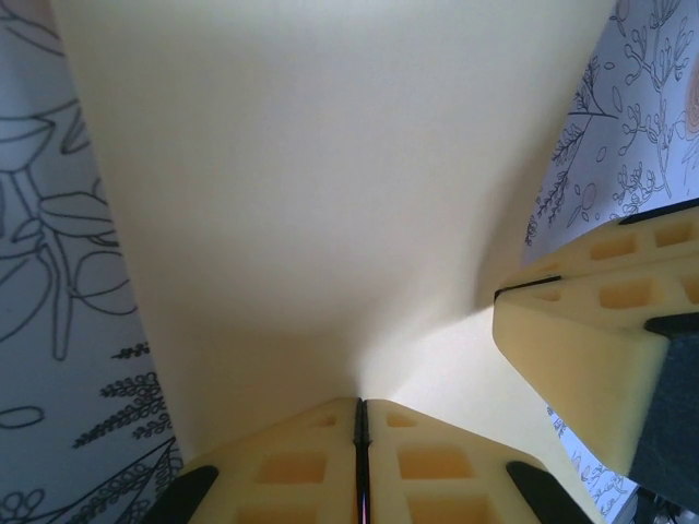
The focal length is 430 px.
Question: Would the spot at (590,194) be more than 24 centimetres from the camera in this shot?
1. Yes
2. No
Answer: 2

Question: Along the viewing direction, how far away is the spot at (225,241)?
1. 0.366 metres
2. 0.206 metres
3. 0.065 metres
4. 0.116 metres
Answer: 3

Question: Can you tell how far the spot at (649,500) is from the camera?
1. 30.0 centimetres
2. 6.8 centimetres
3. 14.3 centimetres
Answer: 1

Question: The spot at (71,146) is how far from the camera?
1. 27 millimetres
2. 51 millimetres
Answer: 2

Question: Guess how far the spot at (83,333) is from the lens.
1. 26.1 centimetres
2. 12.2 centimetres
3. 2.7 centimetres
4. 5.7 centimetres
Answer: 4

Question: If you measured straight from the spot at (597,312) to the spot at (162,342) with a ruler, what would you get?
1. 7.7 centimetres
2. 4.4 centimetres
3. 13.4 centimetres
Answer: 1

